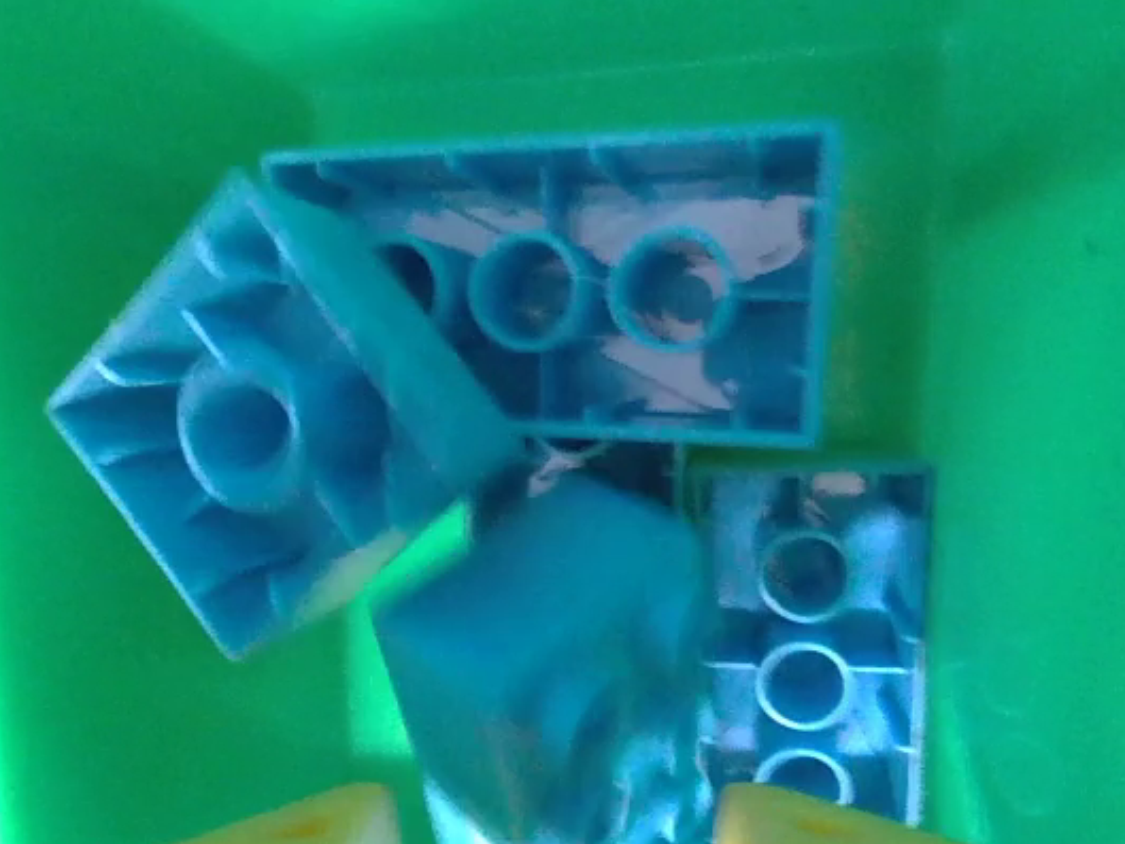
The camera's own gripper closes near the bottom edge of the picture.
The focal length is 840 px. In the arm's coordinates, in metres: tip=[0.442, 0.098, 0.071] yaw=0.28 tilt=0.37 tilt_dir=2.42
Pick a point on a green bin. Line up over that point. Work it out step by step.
Green bin: at (1026, 341)
Going straight down, the gripper lands at: (557, 823)
Offset right in the picture ≈ 0.053 m
Offset up in the picture ≈ 0.053 m
Picture right, in the arm's axes = (cos(yaw), sin(yaw)) = (cos(0.28), sin(0.28)) = (0.961, 0.276)
Picture up, in the arm's axes = (-sin(yaw), cos(yaw)) = (-0.276, 0.961)
Move = offset right × picture right + offset up × picture up = 0.053 × (0.961, 0.276) + 0.053 × (-0.276, 0.961) = (0.036, 0.066) m
New position = tip + move = (0.442, 0.098) + (0.036, 0.066) = (0.478, 0.164) m
Length of the move = √(0.036² + 0.066²) = 0.075 m
Lined up already (within 0.02 m)? 0.075 ≥ 0.02, so no
